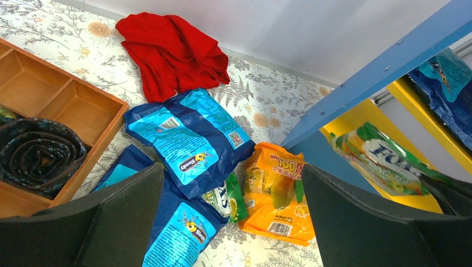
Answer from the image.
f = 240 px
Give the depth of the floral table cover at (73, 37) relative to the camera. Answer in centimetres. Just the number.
44.4
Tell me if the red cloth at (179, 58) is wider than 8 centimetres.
Yep.
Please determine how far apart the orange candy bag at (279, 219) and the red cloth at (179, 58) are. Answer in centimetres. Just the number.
35.9
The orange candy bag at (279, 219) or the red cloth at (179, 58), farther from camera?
red cloth
